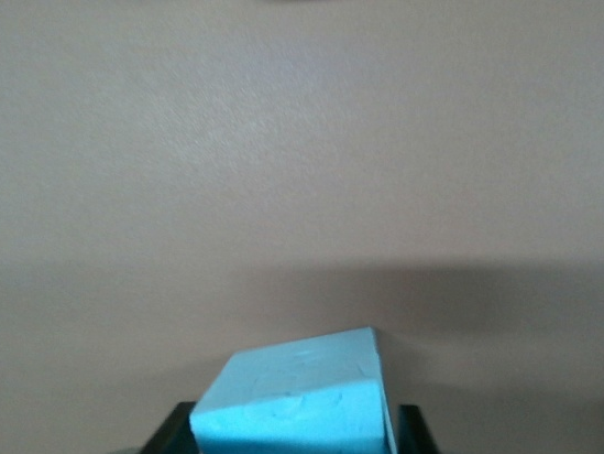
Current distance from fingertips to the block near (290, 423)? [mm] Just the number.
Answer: 34
